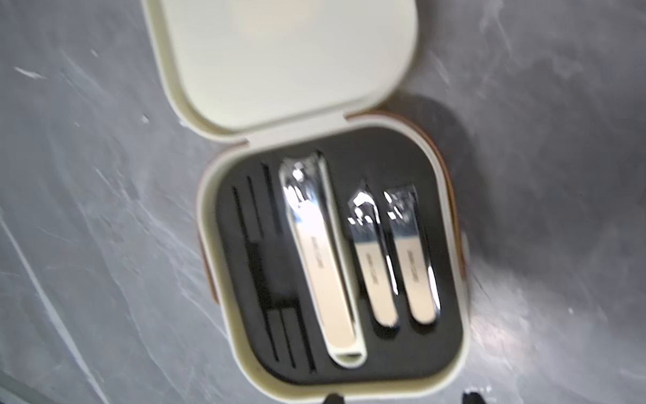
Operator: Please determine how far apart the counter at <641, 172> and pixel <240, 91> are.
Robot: The counter at <641, 172> and pixel <240, 91> sit about 6.4 inches from each other.
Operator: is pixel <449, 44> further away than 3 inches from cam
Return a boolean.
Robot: True
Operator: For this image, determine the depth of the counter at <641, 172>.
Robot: The distance between the camera and the counter at <641, 172> comes out to 4.5 inches.
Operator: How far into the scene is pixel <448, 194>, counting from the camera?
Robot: Measured from the camera, pixel <448, 194> is 5.1 inches away.
